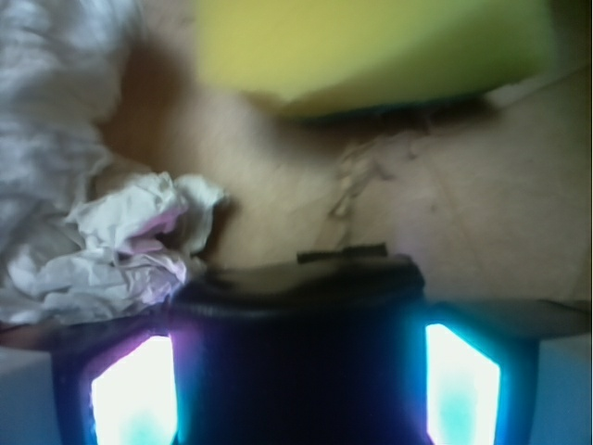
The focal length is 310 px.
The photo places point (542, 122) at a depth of 5.3 cm.
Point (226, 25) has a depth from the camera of 4.0 cm.
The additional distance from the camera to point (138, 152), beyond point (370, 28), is 4.0 cm.
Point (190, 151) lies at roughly 7.1 cm from the camera.
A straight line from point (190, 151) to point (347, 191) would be 3.7 cm long.
